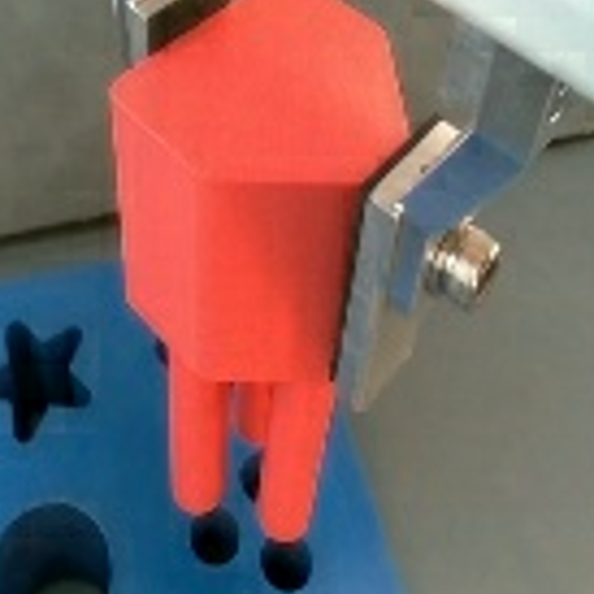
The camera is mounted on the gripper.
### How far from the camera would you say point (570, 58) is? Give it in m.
roughly 0.075 meters

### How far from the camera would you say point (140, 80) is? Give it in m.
roughly 0.131 meters

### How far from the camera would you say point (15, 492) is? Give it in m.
roughly 0.233 meters

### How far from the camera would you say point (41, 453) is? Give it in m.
roughly 0.242 meters

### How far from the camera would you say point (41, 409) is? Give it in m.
roughly 0.293 meters

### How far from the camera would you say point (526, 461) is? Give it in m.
roughly 0.335 meters

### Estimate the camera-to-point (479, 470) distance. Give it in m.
roughly 0.328 meters

